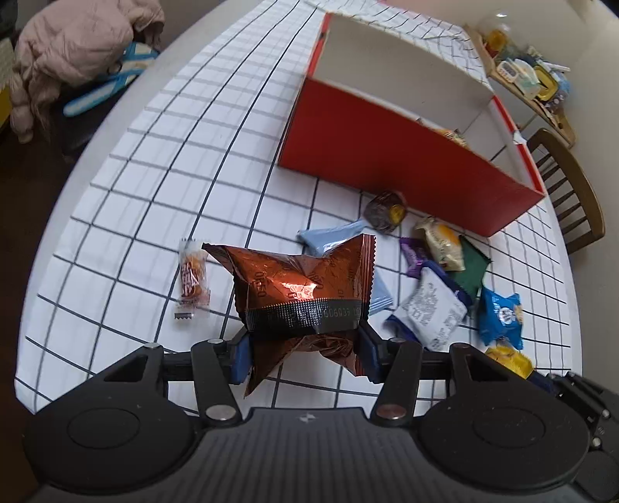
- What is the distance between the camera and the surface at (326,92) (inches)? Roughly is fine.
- 7in
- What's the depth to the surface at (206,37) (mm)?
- 356mm
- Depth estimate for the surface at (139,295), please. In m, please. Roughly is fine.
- 0.19m
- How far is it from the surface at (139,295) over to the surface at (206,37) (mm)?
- 428mm
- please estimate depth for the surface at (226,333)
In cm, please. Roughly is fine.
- 20cm
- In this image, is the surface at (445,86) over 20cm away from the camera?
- yes
